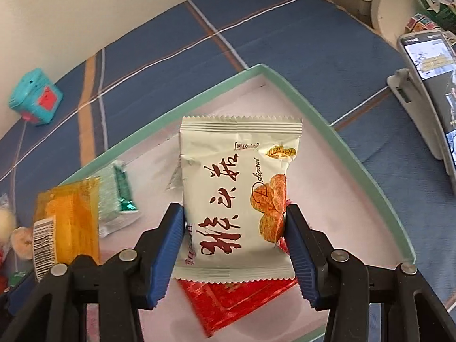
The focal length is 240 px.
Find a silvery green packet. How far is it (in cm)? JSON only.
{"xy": [116, 202], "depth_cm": 20.1}
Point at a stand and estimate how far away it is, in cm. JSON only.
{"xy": [417, 111], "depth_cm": 19.5}
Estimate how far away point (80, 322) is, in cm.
5.2
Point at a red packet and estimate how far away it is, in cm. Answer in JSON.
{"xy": [238, 301], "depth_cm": 15.1}
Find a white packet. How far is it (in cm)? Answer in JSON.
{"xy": [238, 182], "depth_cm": 11.2}
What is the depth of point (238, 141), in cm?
12.2
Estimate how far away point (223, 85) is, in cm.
23.8
